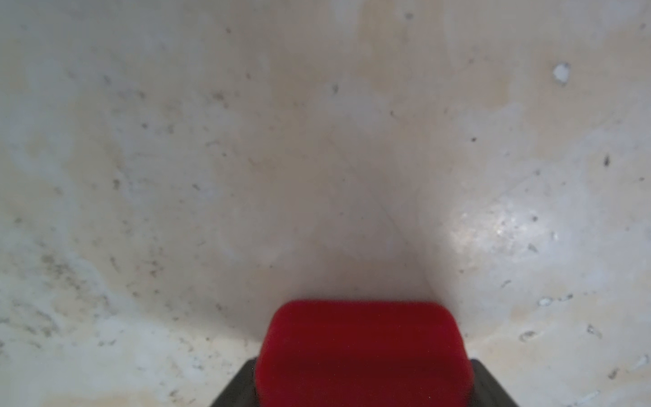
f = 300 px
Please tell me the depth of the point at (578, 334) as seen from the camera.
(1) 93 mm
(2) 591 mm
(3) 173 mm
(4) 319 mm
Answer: (1) 93 mm
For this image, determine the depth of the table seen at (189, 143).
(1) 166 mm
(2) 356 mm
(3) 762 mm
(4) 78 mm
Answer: (4) 78 mm
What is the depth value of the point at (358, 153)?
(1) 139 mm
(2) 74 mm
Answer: (2) 74 mm
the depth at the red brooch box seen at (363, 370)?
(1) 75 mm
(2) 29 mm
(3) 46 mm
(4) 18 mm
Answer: (1) 75 mm
